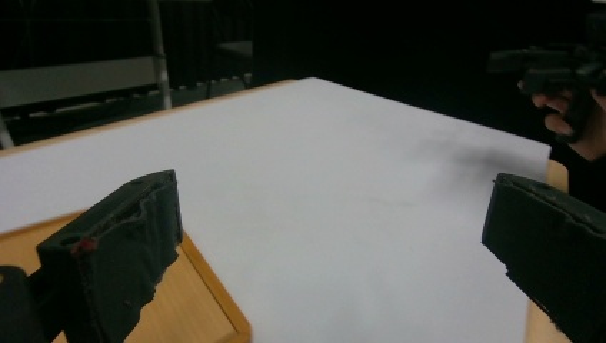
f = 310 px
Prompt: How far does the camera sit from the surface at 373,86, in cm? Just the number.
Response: 101

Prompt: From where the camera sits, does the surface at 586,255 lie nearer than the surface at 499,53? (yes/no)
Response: Yes.

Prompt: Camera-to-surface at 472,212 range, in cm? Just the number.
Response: 34

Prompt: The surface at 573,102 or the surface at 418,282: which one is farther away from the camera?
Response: surface at 573,102

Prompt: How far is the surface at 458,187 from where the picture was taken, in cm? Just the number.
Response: 38

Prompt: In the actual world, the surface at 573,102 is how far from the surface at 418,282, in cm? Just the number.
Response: 28

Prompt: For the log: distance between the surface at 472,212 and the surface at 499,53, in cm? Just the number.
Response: 21

